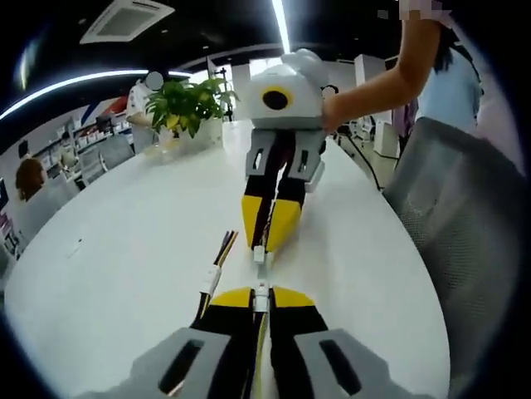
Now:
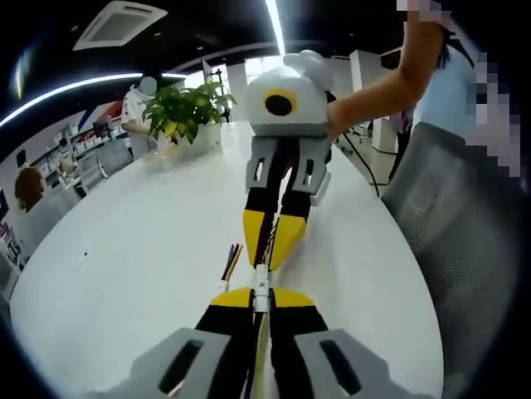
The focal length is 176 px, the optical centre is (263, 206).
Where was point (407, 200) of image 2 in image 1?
[408, 198]
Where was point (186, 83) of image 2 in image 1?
[190, 81]
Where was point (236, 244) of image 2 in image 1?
[231, 231]
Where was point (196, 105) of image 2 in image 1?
[199, 101]
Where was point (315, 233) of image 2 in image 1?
[313, 223]
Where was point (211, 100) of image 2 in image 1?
[215, 95]
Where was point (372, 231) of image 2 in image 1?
[372, 224]
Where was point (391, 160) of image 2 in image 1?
[392, 164]
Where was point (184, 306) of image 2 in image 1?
[173, 292]
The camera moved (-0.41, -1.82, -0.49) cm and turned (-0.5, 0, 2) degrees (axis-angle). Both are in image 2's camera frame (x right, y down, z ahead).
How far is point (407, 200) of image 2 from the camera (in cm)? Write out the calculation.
In image 1: (408, 198)
Lens distortion: too large to triangulate
Estimated depth ≈ 21.8 cm
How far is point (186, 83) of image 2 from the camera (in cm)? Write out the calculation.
In image 1: (190, 81)
Lens distortion: too large to triangulate
Estimated depth ≈ 457.7 cm
